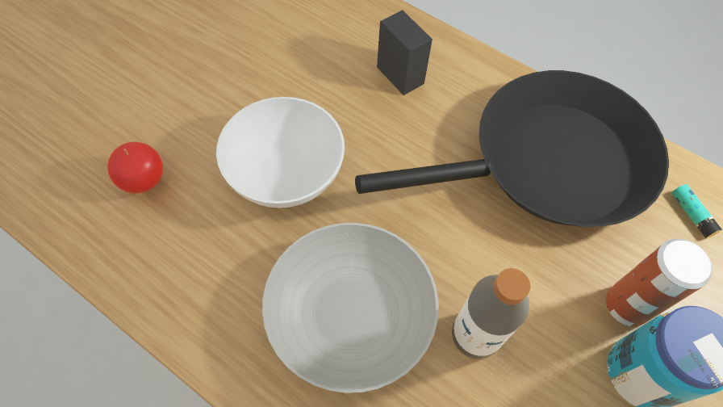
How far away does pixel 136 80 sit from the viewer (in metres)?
0.81

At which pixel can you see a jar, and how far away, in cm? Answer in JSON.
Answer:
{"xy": [670, 358], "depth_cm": 51.5}

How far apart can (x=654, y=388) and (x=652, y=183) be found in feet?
0.89

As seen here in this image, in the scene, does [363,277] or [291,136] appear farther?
[291,136]

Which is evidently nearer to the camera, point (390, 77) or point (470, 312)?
point (470, 312)

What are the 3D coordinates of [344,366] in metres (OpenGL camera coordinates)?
(-0.019, -0.177, -0.616)

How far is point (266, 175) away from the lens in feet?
2.41

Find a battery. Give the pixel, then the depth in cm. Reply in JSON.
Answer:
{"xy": [696, 211], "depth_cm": 70.8}

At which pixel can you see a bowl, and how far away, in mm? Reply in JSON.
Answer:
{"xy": [280, 152], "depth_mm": 753}

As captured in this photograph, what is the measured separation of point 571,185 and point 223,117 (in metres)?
0.48

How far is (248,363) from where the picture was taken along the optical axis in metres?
0.62

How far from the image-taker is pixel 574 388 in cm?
62.0

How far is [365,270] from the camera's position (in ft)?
2.21

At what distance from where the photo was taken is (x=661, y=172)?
0.71 metres

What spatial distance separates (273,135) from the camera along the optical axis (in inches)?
29.71

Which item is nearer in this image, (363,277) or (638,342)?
(638,342)

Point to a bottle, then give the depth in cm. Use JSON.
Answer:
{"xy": [491, 313], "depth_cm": 52.5}

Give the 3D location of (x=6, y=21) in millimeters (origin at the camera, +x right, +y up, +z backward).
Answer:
(-539, 276, -859)

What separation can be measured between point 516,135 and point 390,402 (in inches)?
15.47

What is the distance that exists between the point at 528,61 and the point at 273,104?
125.9 centimetres

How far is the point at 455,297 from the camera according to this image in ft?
2.19
